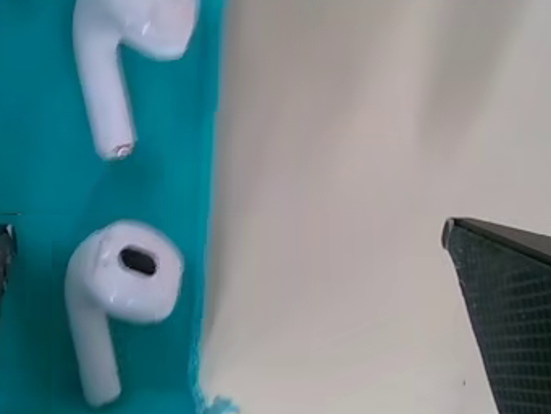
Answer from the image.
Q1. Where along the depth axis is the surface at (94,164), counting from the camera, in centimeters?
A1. About 11.0cm

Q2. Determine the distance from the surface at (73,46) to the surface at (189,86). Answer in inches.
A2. About 0.9in

